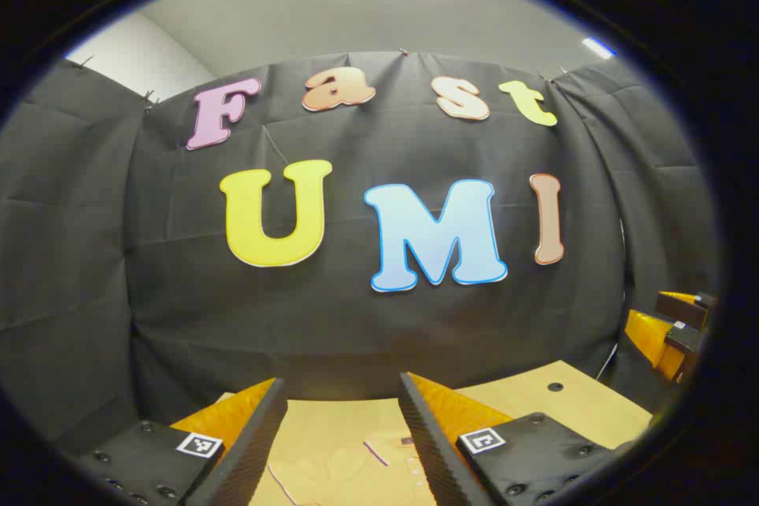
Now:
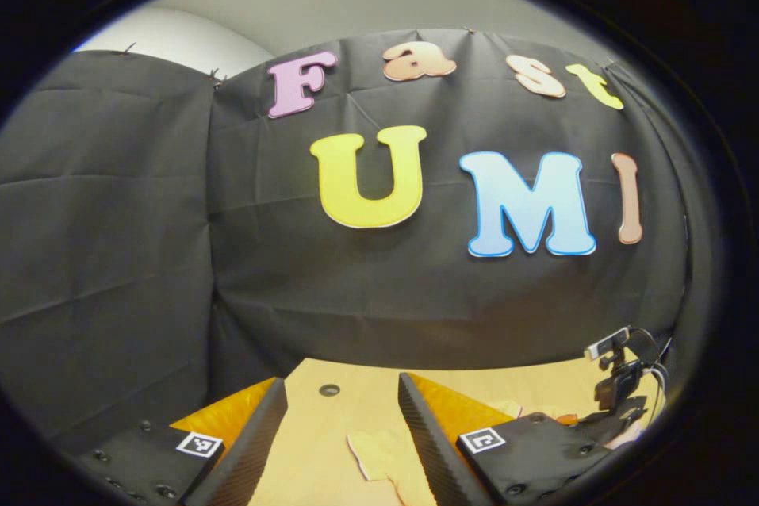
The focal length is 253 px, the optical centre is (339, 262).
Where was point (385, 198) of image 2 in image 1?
[287, 236]
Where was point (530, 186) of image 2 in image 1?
[436, 217]
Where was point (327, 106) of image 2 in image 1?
[243, 138]
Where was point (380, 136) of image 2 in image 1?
[286, 171]
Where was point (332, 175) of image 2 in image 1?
[238, 213]
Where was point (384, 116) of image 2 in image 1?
[294, 150]
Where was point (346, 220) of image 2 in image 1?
[251, 258]
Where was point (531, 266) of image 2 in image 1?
[439, 296]
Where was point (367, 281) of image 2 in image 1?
[271, 318]
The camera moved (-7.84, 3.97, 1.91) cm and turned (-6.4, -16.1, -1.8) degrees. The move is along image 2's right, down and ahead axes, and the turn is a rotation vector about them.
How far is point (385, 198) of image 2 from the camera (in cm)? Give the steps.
Same point in image 1: (287, 236)
Lens distortion: too large to triangulate
Depth ≈ 73.4 cm
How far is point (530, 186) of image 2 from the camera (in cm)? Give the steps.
Same point in image 1: (436, 217)
Lens distortion: too large to triangulate
Depth ≈ 56.1 cm
